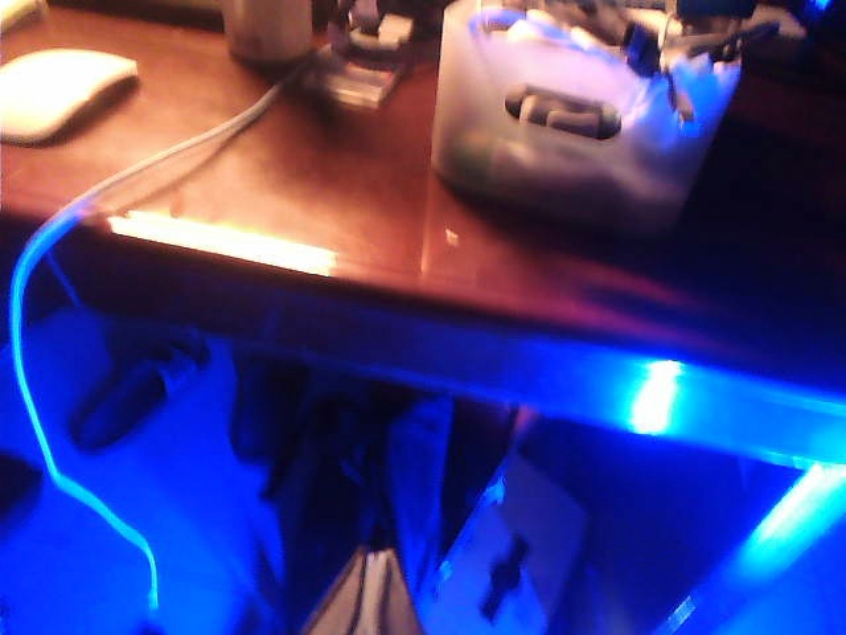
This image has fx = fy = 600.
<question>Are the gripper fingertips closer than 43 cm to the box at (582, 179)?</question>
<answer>Yes.</answer>
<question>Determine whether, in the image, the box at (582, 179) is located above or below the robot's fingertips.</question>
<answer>Above.</answer>
